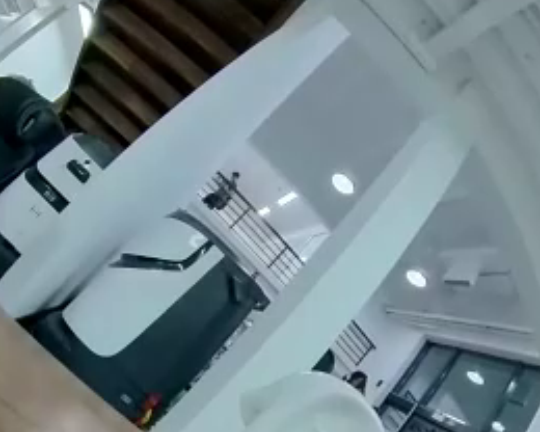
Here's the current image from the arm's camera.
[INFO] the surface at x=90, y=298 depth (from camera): 1.28 metres
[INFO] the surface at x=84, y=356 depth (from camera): 1.13 metres
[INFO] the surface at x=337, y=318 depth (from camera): 1.12 metres
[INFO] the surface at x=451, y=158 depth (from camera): 1.55 metres
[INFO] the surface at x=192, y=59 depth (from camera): 2.38 metres
